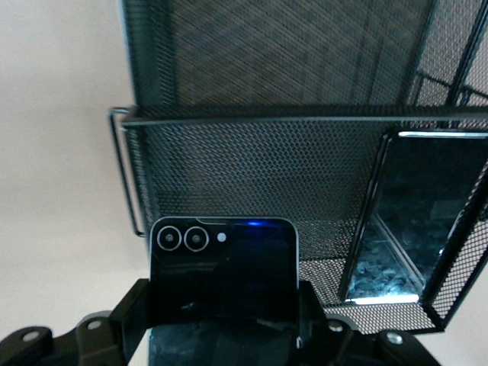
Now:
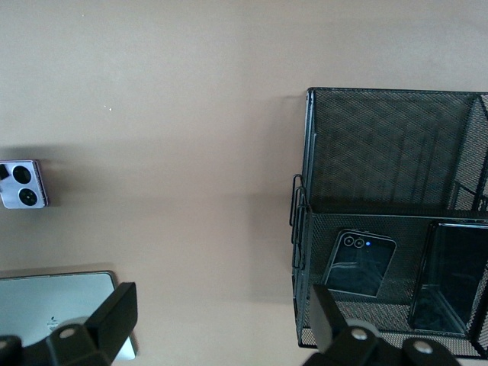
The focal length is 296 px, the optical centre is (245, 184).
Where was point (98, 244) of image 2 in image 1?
out of view
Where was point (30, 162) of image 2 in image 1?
out of view
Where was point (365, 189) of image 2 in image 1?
[281, 89]
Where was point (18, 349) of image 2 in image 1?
on the gripper
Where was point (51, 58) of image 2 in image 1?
out of view
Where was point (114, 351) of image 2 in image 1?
on the gripper
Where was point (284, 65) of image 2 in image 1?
out of view
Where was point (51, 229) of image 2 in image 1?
out of view
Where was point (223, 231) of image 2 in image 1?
[59, 173]
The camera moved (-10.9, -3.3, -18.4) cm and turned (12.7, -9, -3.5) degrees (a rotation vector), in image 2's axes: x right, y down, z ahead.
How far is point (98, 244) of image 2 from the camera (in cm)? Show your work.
Same point in image 1: out of view, so can't triangulate
Estimated depth ≈ 54.4 cm
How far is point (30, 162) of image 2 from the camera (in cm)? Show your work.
Same point in image 1: out of view, so can't triangulate
Estimated depth ≈ 49.0 cm
